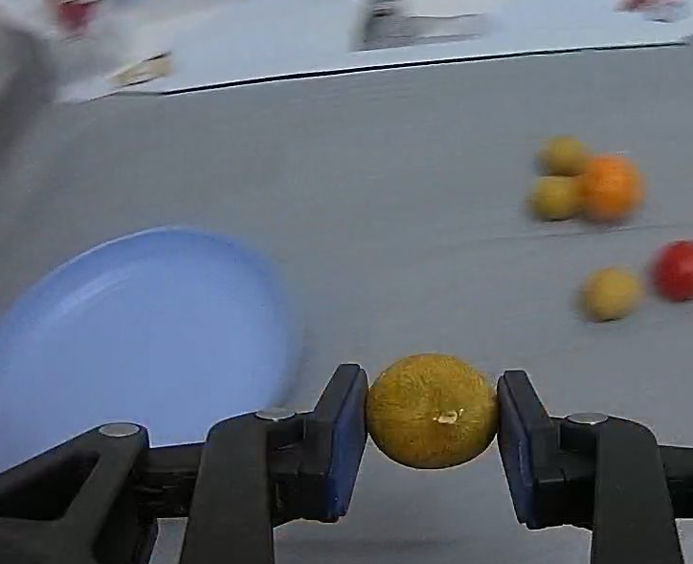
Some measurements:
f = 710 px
Any idea how far the spot at pixel [227, 14] is from the spot at pixel [11, 214]?
A. 29.6 centimetres
B. 50.0 centimetres
C. 17.6 centimetres
A. 29.6 centimetres
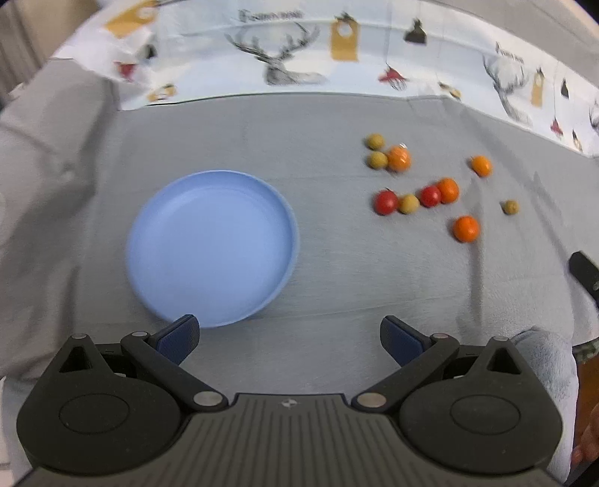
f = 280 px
Any idea how far the spot at pixel [208, 209] is from the spot at pixel [476, 180]?
A. 29.1 centimetres
B. 42.2 centimetres
B. 42.2 centimetres
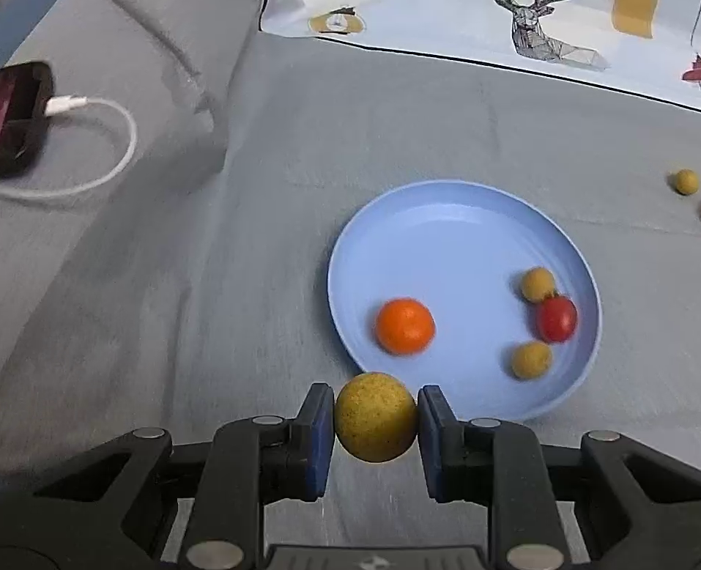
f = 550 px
Any idea how far the spot at pixel [386, 134] is from the spot at pixel [84, 519]?
A. 80.4 centimetres
B. 25.3 centimetres
C. 45.1 centimetres
D. 143.3 centimetres
C. 45.1 centimetres
